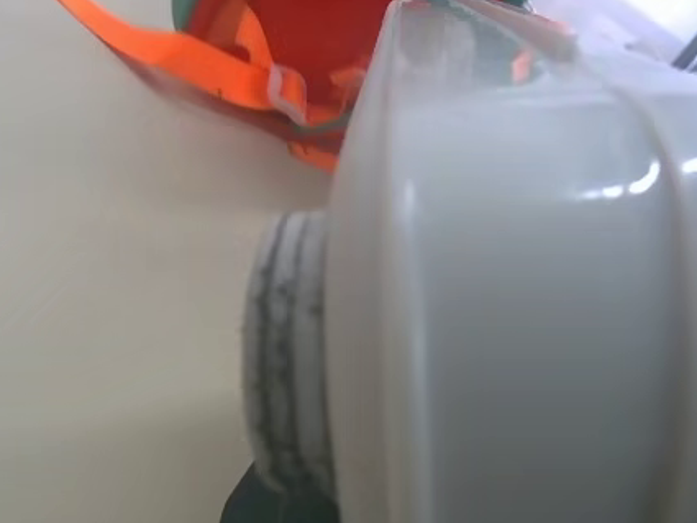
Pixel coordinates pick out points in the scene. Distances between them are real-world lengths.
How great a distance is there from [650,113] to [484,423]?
3.4 centimetres

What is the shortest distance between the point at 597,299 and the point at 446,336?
1.3 centimetres

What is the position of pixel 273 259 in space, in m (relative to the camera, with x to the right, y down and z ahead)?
(-0.007, 0.000, 0.063)

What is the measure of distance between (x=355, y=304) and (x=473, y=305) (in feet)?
0.034

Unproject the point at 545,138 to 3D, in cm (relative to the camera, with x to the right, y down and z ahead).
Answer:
(1.8, -1.1, 5.9)

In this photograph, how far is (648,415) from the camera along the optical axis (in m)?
0.052

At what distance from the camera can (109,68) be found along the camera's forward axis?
0.305m

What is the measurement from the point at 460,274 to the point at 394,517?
0.021 metres

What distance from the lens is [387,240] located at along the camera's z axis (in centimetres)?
5.3

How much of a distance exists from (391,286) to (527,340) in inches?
0.47

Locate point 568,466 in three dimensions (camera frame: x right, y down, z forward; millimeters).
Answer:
(18, 17, 51)

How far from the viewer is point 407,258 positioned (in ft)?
0.172

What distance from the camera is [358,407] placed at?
0.178 ft

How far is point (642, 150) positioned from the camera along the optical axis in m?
0.058

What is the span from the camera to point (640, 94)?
0.208 feet

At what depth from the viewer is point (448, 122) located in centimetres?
6.1

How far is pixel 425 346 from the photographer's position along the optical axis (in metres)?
0.051
